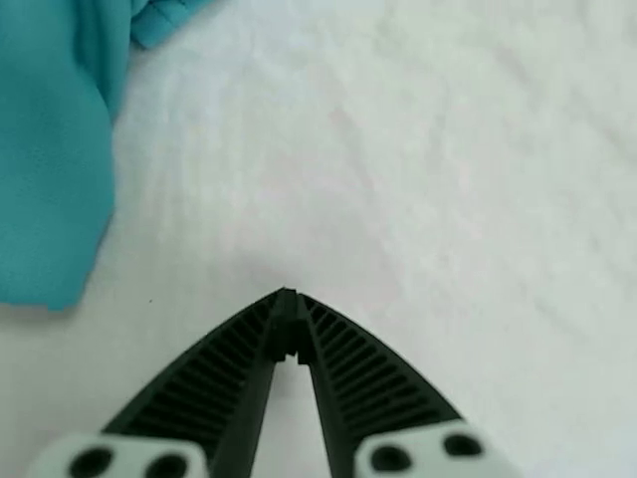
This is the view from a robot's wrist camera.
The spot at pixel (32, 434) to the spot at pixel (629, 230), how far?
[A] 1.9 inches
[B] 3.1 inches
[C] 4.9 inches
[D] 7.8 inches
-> D
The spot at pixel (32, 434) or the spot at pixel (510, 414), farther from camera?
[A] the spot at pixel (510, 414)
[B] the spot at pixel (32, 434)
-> B
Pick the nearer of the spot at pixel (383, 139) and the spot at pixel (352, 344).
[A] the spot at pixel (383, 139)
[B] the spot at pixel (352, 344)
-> B
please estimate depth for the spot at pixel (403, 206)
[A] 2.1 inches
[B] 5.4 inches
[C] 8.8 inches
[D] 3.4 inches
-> B
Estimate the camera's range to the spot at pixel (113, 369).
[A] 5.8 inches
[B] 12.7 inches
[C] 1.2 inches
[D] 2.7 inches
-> A
